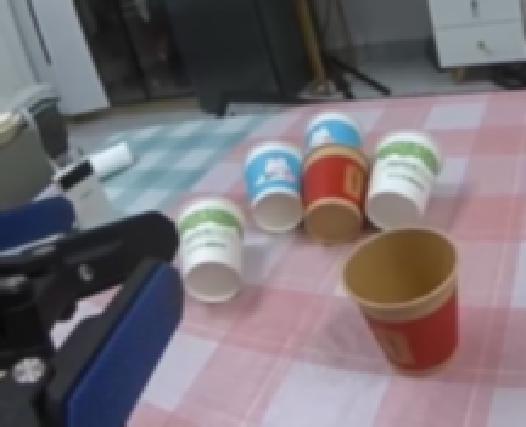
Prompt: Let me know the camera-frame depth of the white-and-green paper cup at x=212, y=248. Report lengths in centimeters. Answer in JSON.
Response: {"result_cm": 45.0}

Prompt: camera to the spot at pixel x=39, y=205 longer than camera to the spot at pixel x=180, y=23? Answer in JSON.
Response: {"result": false}

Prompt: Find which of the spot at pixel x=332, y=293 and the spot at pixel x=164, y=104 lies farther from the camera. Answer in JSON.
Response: {"result": "spot at pixel x=164, y=104"}

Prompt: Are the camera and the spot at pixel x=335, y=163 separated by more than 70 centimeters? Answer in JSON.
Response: {"result": false}

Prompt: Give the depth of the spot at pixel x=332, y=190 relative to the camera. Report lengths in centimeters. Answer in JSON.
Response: {"result_cm": 46.6}

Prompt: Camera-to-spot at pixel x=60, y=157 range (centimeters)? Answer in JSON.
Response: {"result_cm": 176.1}

